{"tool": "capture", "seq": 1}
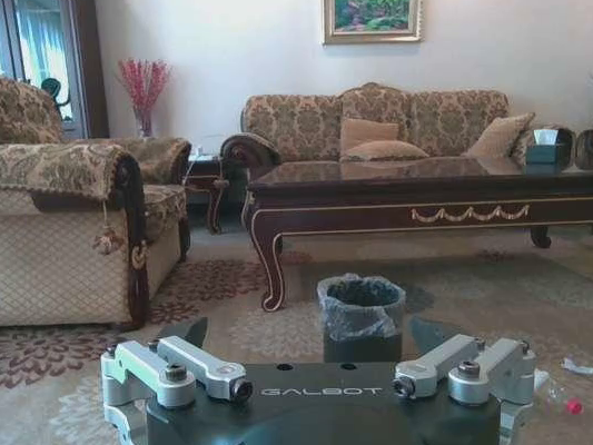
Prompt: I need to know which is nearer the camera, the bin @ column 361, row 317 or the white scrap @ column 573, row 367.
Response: bin

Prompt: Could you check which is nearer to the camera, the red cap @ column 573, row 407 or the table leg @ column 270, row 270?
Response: red cap

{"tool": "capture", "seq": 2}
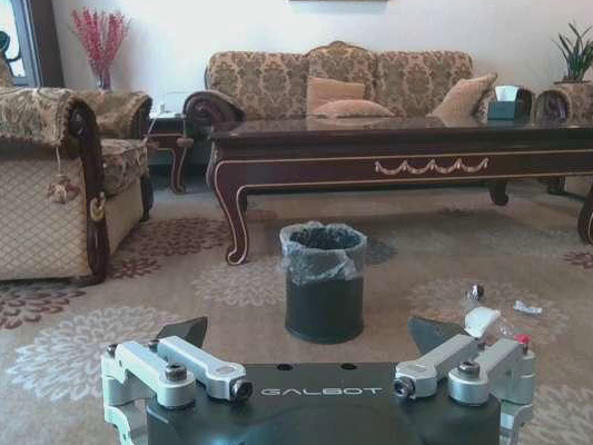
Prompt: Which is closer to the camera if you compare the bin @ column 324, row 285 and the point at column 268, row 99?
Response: bin @ column 324, row 285

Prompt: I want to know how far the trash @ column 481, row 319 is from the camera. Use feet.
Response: 3.8

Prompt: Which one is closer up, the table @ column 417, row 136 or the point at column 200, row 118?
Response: table @ column 417, row 136

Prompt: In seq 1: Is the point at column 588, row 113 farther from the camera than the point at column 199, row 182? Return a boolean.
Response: true

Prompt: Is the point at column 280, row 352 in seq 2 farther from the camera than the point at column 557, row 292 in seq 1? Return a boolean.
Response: false

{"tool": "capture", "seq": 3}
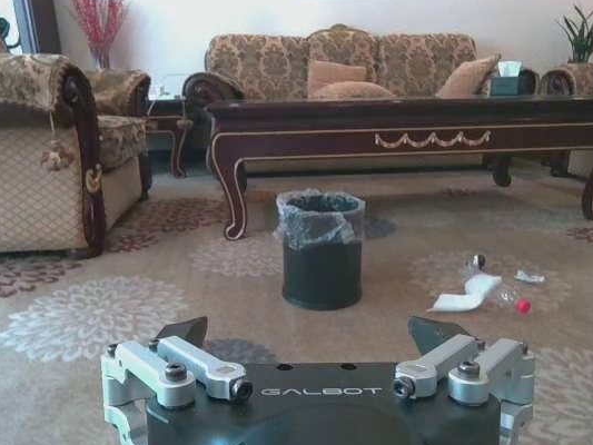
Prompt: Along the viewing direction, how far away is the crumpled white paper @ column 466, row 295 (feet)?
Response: 3.8

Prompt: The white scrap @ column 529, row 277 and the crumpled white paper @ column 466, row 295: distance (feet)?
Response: 0.9

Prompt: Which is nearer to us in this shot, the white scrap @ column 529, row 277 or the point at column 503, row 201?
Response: white scrap @ column 529, row 277

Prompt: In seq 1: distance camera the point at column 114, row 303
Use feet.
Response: 4.9

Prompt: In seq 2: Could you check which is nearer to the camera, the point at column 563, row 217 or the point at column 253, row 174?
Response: point at column 253, row 174

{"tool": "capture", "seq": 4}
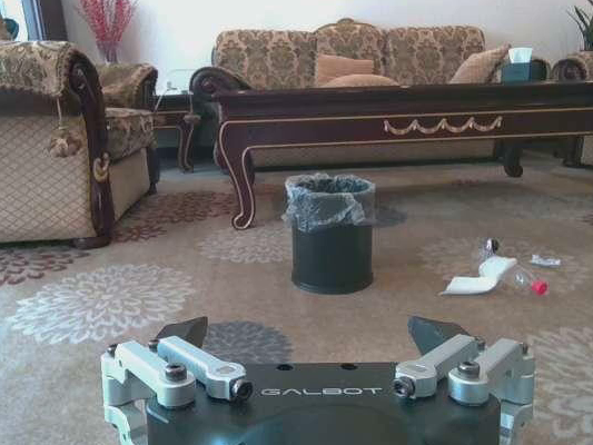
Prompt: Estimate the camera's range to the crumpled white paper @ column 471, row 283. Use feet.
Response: 3.7

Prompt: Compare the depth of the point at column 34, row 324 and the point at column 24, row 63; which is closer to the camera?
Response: point at column 34, row 324

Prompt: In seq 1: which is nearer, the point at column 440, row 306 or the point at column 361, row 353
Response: point at column 361, row 353

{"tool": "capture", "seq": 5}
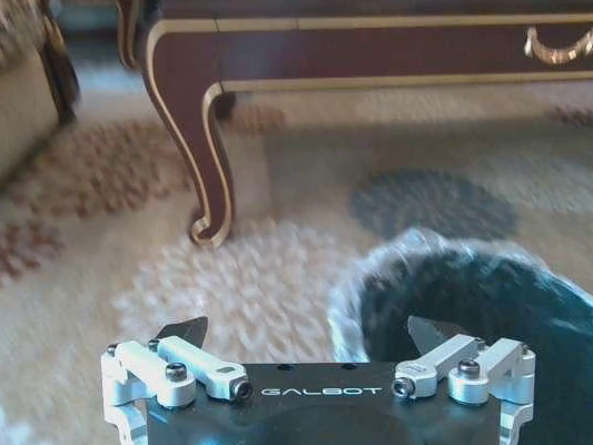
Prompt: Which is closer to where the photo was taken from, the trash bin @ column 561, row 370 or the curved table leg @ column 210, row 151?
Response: trash bin

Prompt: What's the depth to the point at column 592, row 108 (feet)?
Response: 5.2

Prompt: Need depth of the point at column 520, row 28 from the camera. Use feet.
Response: 2.3

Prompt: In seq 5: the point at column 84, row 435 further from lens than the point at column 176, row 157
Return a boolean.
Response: false

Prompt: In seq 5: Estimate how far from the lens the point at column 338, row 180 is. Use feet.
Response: 3.6

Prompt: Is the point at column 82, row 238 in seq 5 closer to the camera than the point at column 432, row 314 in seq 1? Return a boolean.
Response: true

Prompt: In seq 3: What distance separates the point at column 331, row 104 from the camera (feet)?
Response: 5.2

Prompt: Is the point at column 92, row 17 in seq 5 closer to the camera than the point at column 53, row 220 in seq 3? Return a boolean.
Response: false

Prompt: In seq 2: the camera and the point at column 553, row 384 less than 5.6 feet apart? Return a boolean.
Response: true

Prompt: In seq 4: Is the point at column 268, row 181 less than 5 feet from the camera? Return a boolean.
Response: false

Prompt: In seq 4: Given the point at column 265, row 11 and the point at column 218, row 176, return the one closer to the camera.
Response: point at column 218, row 176

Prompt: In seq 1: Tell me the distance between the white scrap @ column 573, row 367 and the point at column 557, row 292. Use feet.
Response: 2.2

